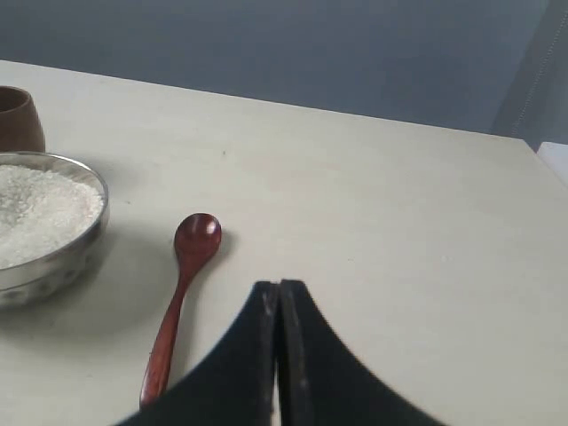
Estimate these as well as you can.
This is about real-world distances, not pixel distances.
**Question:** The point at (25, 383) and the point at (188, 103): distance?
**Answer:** 17.1 inches

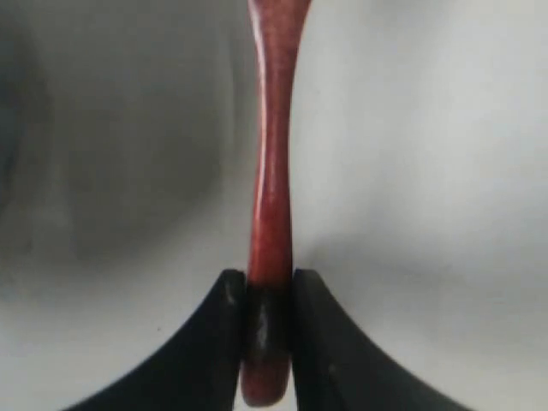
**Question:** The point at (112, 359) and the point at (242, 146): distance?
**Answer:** 3.5 inches

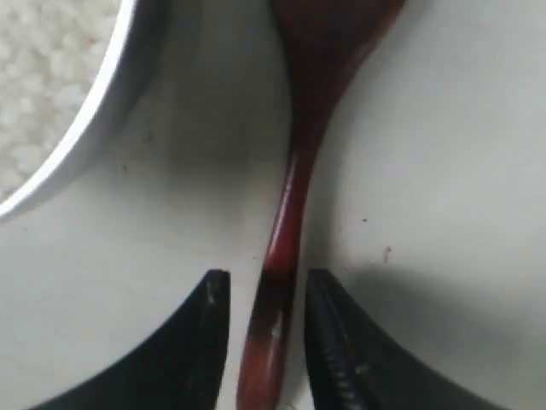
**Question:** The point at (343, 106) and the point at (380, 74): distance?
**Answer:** 0.5 inches

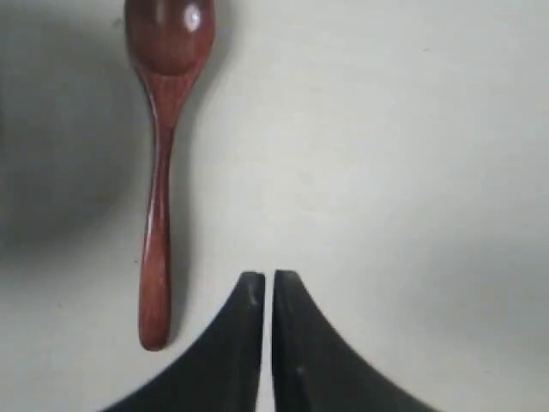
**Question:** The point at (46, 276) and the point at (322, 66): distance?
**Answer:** 6.7 inches

